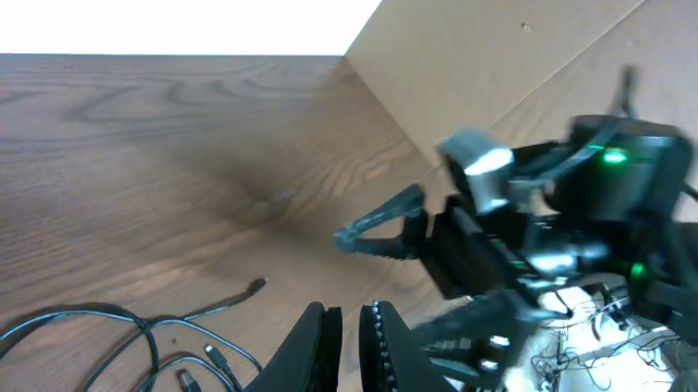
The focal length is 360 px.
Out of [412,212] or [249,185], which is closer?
[412,212]

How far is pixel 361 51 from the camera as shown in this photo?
95.1cm

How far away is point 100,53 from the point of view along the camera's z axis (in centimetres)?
50.7

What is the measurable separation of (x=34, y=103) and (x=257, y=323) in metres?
0.371

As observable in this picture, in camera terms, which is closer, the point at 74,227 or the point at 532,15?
the point at 74,227

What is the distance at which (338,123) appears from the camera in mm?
783

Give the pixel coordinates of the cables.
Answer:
(113,313)

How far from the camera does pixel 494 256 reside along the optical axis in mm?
220

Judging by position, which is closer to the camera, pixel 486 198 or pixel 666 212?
pixel 486 198

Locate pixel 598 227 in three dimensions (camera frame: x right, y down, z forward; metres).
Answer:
(0.172, 0.021, 0.245)

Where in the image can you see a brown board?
(524, 65)

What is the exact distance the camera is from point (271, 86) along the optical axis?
0.711m

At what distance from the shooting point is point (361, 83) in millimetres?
962

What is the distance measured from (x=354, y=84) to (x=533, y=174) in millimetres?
794

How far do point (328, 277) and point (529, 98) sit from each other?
58.2cm

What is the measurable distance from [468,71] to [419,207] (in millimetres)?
648

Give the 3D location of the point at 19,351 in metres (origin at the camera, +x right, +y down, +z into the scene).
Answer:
(-0.279, 0.130, 0.296)

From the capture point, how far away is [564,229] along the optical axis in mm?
253

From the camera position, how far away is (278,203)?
21.85 inches
